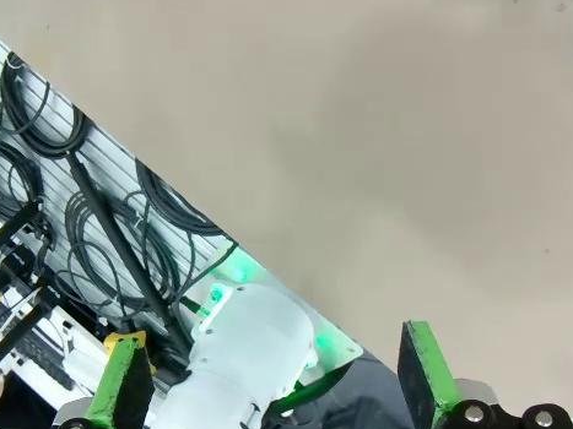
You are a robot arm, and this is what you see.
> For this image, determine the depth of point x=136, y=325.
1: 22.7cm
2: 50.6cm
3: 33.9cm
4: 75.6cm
4
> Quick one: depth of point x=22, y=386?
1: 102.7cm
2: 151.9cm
1
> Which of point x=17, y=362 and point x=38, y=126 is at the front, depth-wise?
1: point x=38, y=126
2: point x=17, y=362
1
